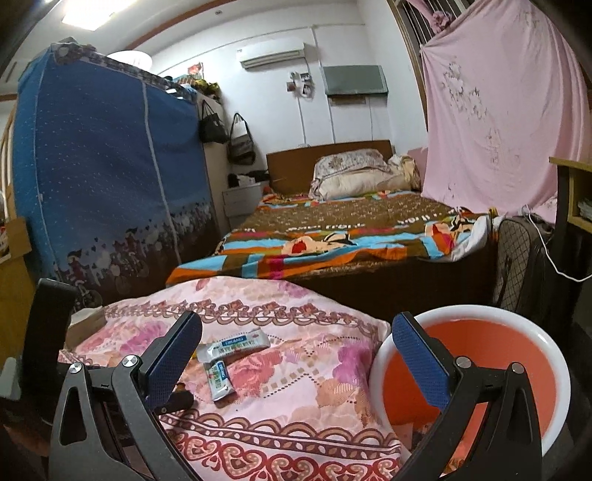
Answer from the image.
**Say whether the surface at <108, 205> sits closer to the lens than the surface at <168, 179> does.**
Yep

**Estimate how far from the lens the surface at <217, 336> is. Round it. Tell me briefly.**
The depth is 9 in.

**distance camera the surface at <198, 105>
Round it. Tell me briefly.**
It's 65 in away.

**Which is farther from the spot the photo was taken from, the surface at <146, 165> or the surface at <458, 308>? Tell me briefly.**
The surface at <146, 165> is further away.

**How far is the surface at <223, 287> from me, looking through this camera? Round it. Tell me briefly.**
Its depth is about 13 in.

